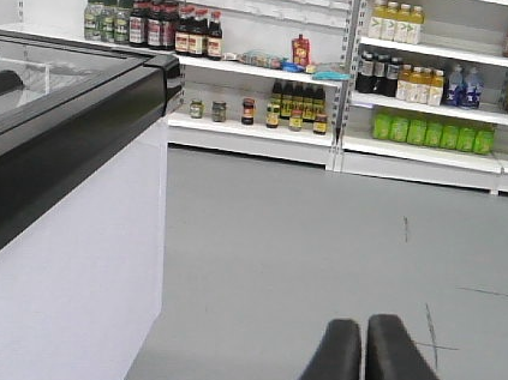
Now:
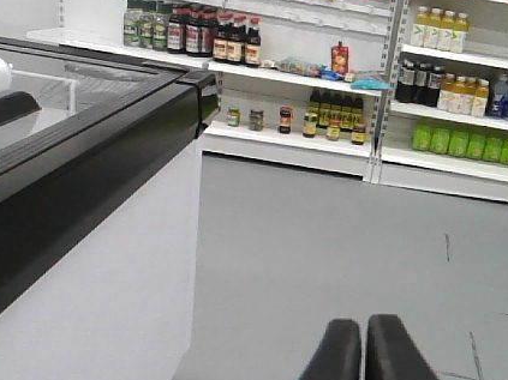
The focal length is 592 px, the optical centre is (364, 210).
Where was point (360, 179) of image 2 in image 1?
[323, 167]
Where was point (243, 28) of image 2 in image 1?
[204, 21]
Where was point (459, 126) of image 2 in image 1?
[417, 115]
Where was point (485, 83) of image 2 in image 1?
[440, 73]
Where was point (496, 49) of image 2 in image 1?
[451, 41]
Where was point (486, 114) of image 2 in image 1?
[443, 103]
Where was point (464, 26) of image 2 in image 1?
[419, 19]
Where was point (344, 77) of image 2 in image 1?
[305, 69]
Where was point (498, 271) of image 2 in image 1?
[454, 250]
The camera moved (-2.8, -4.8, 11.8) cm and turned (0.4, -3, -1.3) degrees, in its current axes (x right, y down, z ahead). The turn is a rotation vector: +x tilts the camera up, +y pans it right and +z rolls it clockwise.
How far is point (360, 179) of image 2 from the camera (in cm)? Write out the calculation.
In image 1: (323, 167)
Lens distortion: small
With the camera's turn undone = (323, 167) rotated by (-0.4, 3, 1.3) degrees = (355, 171)
Disparity in y = 171 - 179 = -8 px, too small to triangulate
Depth by eye ≈ 322.5 cm
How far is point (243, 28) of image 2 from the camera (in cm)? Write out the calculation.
In image 1: (204, 21)
Lens distortion: small
With the camera's turn undone = (204, 21) rotated by (-0.4, 3, 1.3) degrees = (241, 25)
Disparity in y = 25 - 28 = -3 px, too small to triangulate
Depth by eye ≈ 312.6 cm
